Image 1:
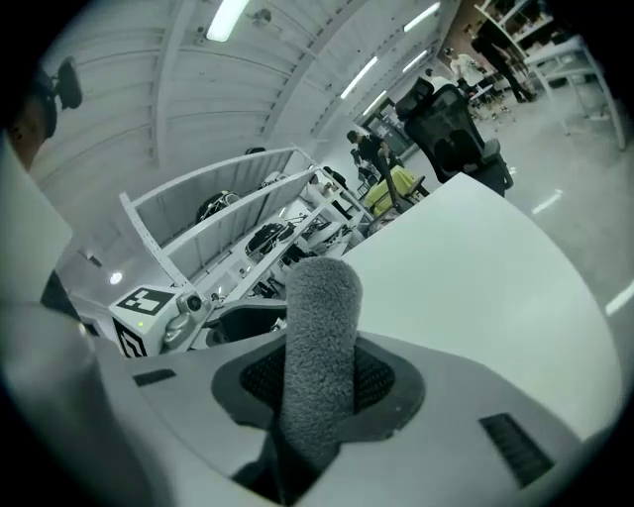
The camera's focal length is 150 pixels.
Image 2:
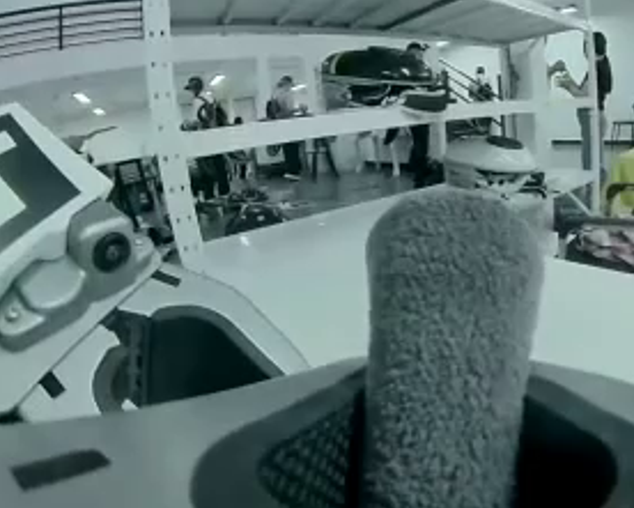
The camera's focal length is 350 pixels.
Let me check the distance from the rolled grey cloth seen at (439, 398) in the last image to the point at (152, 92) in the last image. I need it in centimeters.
I get 74.9 centimetres.
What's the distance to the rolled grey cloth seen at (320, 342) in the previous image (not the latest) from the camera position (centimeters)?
I'd say 6.3 centimetres.
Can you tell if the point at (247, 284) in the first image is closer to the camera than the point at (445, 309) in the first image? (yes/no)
no
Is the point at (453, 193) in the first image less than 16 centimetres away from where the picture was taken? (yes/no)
no
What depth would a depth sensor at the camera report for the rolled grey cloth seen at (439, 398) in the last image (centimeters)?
Its depth is about 6.7 centimetres.
